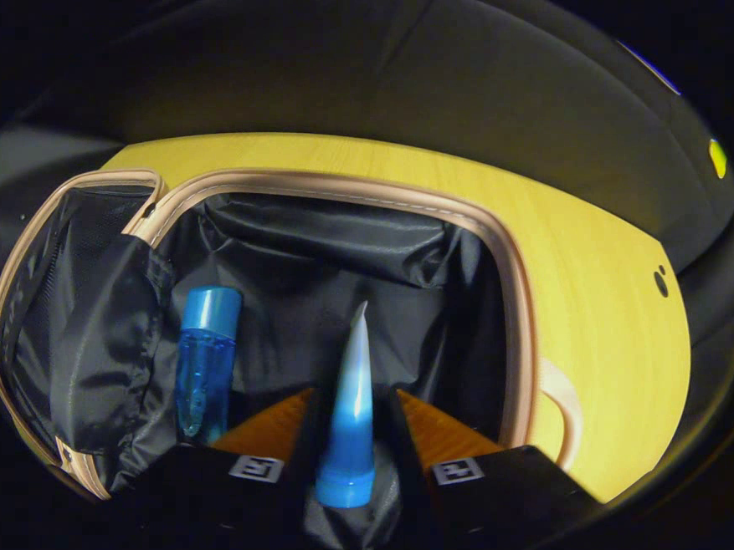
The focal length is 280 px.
Find the real distance, not the image one, between the spot at pixel [276, 397] and the tube @ [350, 408]. Use cm.
5.5 cm
The bottle @ [201, 362] is how far from the camera (cm)?
12.4 cm
I want to know how far the spot at pixel [434, 156] is from the camera. Use cm.
30.9 cm
